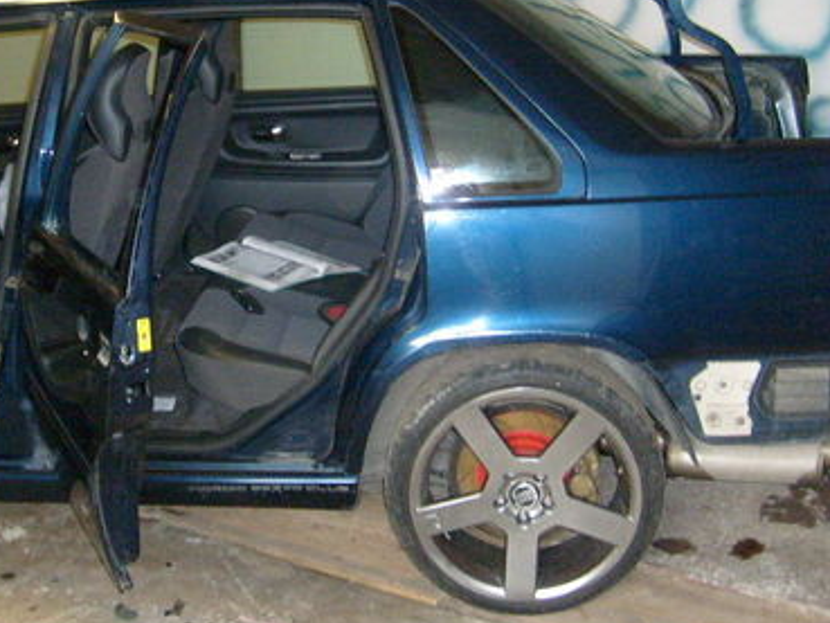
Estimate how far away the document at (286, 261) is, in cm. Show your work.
Endpoints: (190, 261), (361, 272)
Actual size ≈ 46.0 cm
Size in the image = √((361 - 190)² + (272 - 261)²) = 171 px
Focal length ≈ 1450 px
Distance = focal length × actual size / size in the image = 1450 × 46.0 / 171 = 390.1 cm
